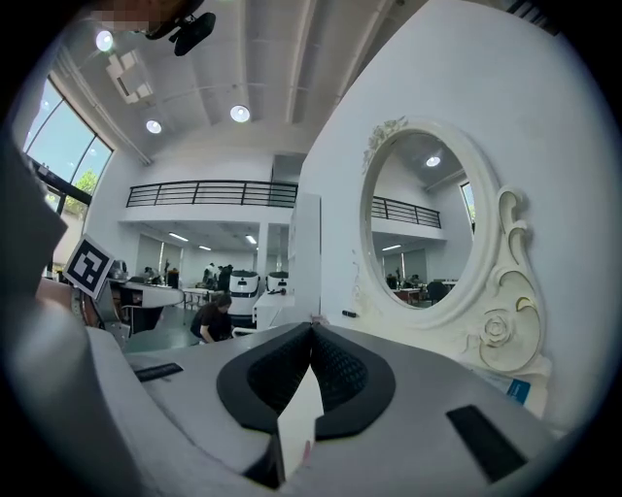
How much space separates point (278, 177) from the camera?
4.821 metres

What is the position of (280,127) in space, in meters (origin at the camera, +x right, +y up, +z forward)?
(-1.058, 4.250, 4.249)

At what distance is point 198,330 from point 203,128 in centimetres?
629.7

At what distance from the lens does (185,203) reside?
10.750 ft

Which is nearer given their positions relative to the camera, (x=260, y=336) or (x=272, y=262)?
(x=260, y=336)

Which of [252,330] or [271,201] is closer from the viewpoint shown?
[252,330]

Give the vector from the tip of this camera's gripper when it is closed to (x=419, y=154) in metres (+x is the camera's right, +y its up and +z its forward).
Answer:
(0.337, 0.337, 0.232)

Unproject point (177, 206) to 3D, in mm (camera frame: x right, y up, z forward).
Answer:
(-3730, 1178, 3191)

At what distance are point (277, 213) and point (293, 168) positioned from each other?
223.5cm

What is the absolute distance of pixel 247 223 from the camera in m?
3.583

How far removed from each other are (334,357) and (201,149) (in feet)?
19.823

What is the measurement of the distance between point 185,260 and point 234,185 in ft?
11.448

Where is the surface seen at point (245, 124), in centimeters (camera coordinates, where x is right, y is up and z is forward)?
(-228.0, 433.8, 398.6)

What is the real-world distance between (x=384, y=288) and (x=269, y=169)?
4.687 metres

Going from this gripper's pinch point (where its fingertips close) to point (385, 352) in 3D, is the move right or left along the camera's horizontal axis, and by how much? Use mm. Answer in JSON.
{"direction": "right", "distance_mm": 45}

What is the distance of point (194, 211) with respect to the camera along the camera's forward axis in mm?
3287

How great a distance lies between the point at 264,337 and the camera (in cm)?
7.8

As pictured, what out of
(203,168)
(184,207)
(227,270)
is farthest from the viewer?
(203,168)

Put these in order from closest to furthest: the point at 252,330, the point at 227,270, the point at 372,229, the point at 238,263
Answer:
the point at 372,229 → the point at 252,330 → the point at 227,270 → the point at 238,263

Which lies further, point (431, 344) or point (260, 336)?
point (431, 344)

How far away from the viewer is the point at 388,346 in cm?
6.6

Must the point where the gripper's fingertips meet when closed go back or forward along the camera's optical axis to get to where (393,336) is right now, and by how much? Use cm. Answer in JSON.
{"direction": "forward", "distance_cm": 27.7}

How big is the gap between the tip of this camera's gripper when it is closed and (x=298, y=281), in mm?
1236

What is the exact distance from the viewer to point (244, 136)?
13.000 feet

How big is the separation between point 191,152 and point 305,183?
4377 mm

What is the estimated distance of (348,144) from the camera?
0.789m

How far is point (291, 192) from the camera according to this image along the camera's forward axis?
13.330ft
